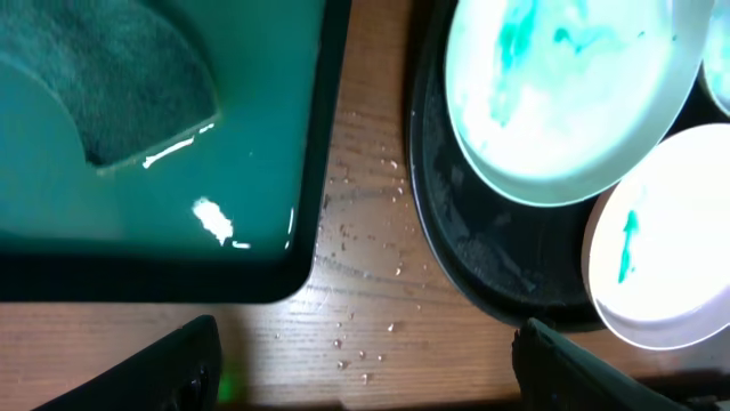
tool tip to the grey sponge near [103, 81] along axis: 3.9in.
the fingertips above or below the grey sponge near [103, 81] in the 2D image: Below.
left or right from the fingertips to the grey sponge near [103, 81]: Left.
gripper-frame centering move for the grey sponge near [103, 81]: Left 4.6in, up 2.0in.
